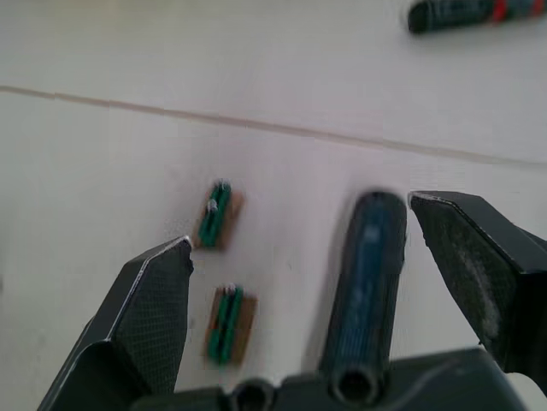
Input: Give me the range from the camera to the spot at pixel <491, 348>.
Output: 0.068 m
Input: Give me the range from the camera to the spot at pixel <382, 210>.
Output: 0.221 m
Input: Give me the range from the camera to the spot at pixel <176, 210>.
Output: 0.236 m
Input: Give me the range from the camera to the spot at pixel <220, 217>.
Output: 0.236 m
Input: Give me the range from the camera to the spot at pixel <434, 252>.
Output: 0.090 m
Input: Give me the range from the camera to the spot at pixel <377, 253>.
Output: 0.205 m
